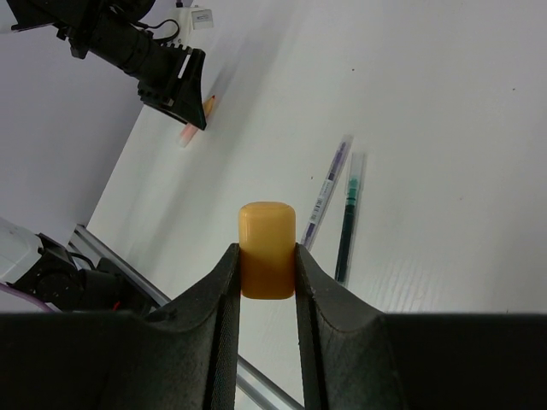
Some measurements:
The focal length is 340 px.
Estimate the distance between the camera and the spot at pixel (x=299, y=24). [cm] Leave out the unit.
47.7

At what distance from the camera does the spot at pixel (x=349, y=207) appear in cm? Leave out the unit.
31.9

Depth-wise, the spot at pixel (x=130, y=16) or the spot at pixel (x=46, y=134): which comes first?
spot at pixel (x=130, y=16)

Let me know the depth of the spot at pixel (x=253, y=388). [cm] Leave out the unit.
31.9

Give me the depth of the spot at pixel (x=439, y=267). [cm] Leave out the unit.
25.7

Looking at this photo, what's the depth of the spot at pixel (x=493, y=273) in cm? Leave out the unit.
23.4

